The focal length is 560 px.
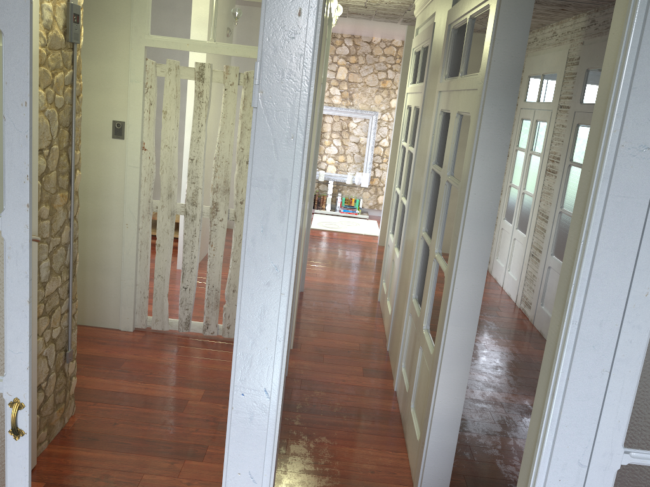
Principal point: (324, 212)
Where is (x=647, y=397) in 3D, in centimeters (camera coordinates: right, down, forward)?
(81, 47, 141)

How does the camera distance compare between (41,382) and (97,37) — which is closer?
(41,382)

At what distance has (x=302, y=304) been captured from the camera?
540cm

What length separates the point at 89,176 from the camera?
13.8 feet

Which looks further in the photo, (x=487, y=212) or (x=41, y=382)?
(x=41, y=382)

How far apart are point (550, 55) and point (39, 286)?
531 cm

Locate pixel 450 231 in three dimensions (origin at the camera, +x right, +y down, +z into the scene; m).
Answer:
(1.75, 0.27, 7.85)

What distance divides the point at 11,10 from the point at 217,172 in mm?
2961

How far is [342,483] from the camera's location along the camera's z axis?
2.96m

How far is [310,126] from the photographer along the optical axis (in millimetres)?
1302

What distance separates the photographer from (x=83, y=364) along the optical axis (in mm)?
3859

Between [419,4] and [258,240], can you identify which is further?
[419,4]

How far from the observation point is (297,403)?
3669mm

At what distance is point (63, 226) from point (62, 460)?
1209 millimetres

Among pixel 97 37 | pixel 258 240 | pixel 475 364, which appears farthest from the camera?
pixel 475 364

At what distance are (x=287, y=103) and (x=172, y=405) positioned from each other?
2796 mm

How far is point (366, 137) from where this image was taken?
9632mm

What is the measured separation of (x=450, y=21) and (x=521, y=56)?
1.15m

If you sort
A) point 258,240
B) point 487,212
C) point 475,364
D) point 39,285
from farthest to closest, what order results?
point 475,364
point 39,285
point 487,212
point 258,240

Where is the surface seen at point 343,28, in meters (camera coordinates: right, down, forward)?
(0.28, -2.79, 8.53)

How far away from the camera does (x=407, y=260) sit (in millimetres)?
4129

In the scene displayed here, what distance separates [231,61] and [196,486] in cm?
578

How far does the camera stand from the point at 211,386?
376 cm
